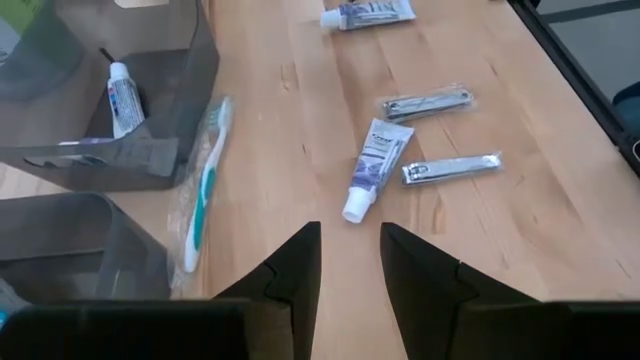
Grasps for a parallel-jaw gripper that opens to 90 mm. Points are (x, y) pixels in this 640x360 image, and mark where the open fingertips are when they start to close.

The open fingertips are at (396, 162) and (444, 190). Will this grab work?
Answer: No

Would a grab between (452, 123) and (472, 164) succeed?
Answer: No

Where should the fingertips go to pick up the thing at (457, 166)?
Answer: [[443, 151], [458, 190]]

